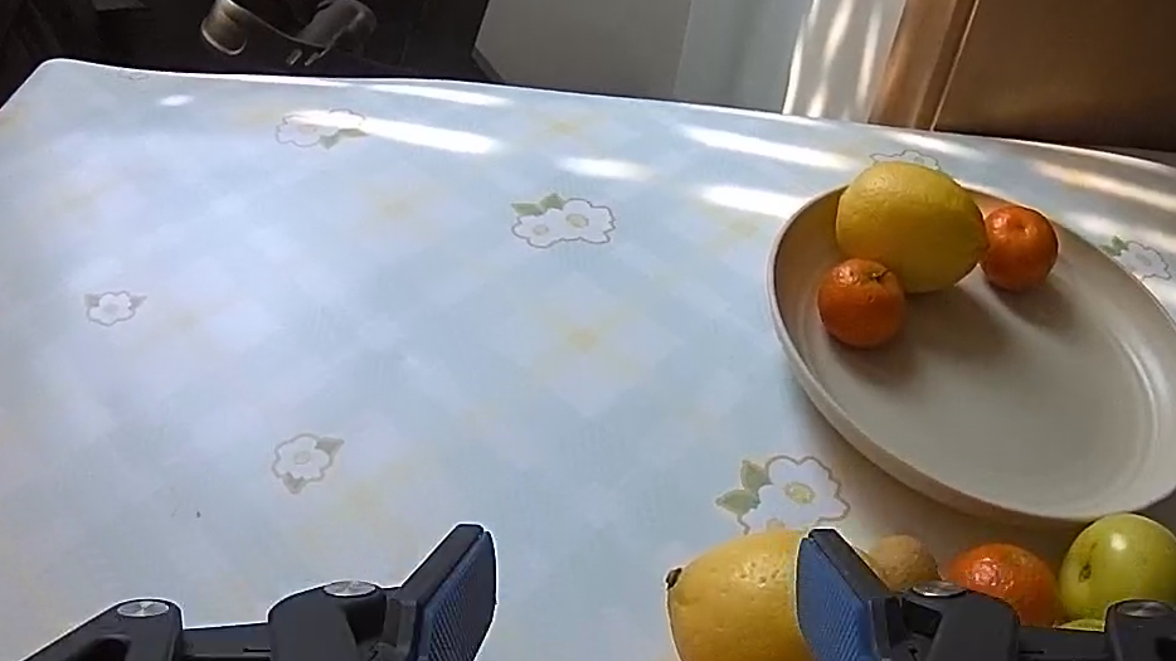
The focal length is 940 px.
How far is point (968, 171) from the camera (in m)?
0.499
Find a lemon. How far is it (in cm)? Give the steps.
Location: (907, 219)
Endpoints: (846, 185), (977, 262)
Size in pixels = sqrt((977 - 846)^2 + (262 - 185)^2) = 152 px
True size: about 6.4 cm
Depth = focal length * true size / size in pixels = 940 * 6.4 / 152 = 39.6 cm
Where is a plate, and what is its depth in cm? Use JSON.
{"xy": [1053, 402], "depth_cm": 36.4}
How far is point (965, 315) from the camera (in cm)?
39.6
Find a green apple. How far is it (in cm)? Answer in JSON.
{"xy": [1123, 554], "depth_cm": 26.5}
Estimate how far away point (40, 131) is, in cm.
40.6
